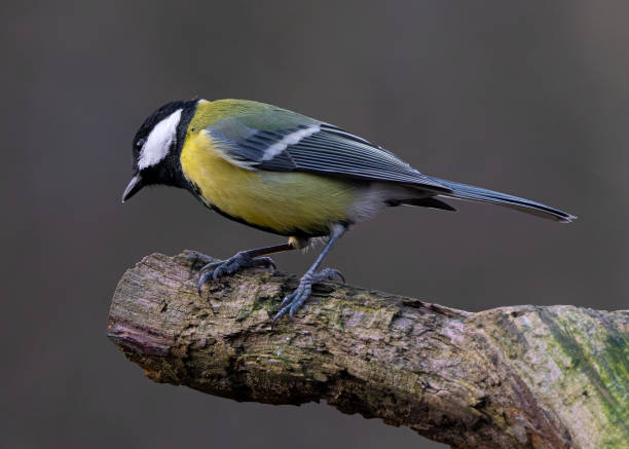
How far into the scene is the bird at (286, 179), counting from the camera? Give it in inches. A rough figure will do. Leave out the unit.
11
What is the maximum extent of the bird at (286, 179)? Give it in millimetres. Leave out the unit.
128
